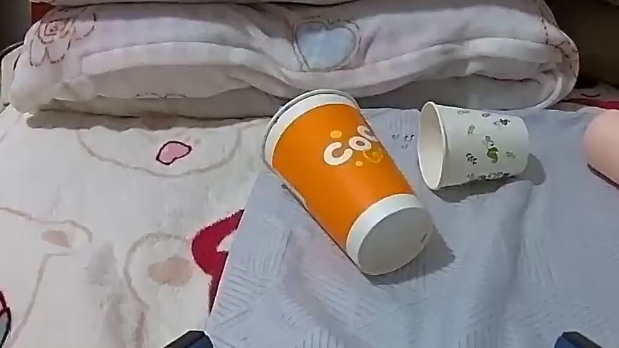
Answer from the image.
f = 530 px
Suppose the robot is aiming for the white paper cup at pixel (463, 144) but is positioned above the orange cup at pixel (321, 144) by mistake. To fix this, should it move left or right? right
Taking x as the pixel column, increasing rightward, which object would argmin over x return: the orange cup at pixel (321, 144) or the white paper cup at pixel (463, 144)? the orange cup
